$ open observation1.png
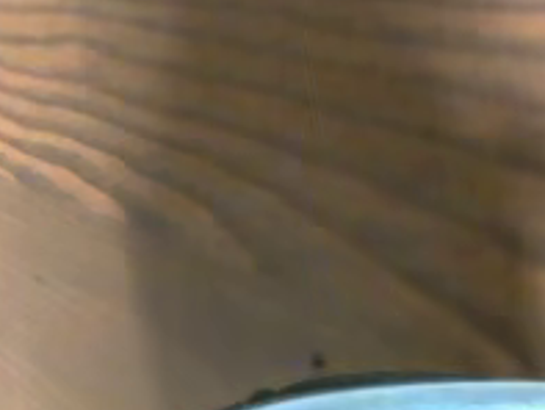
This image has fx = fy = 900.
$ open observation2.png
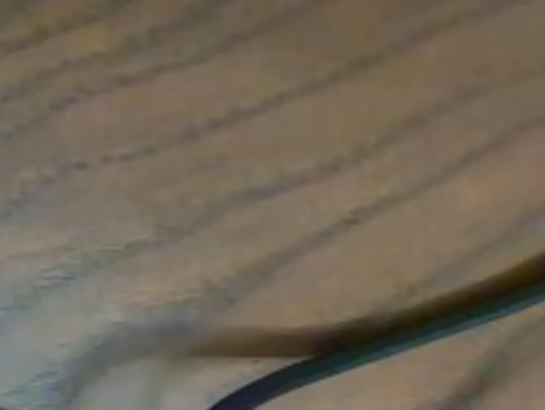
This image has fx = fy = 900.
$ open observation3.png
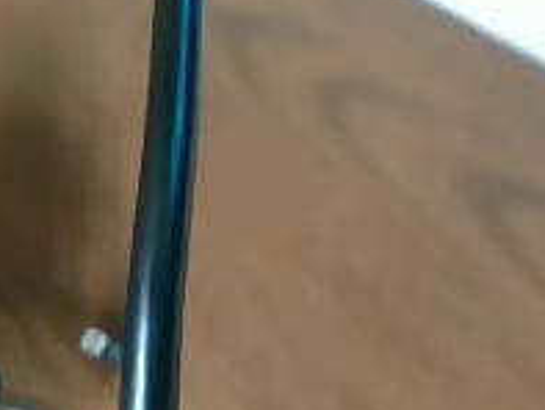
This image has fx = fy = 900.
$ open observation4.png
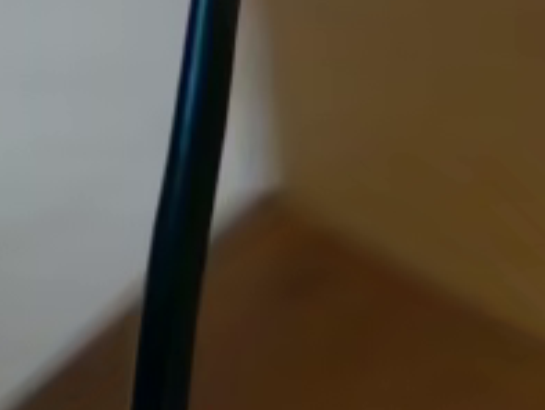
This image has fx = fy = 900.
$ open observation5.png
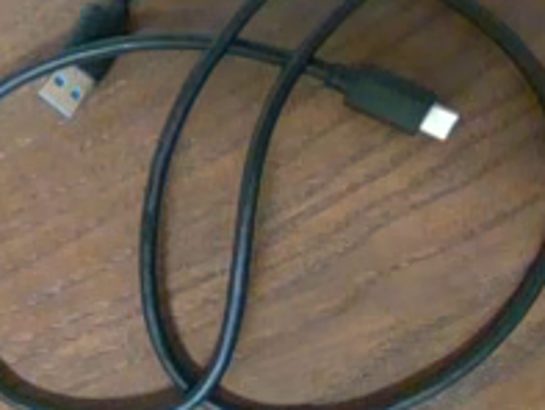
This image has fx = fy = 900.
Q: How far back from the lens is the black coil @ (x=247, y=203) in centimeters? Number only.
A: 23.8
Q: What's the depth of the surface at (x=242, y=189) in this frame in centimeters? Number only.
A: 23.9
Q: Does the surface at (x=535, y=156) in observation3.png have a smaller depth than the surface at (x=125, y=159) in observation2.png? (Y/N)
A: N
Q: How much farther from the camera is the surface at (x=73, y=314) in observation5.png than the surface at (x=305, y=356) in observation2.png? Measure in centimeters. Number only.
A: 7.1
